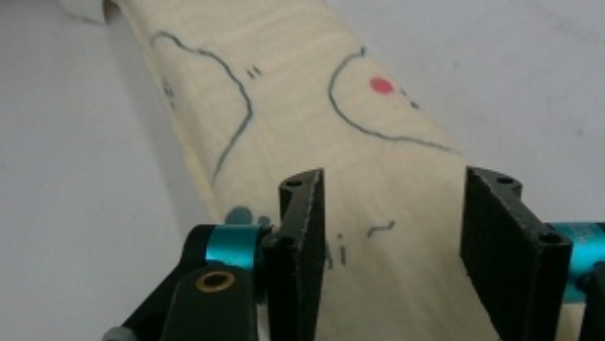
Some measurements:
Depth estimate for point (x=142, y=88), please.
roughly 20.0 centimeters
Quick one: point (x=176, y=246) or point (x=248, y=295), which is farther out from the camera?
point (x=176, y=246)
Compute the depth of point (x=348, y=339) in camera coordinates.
roughly 9.3 centimeters
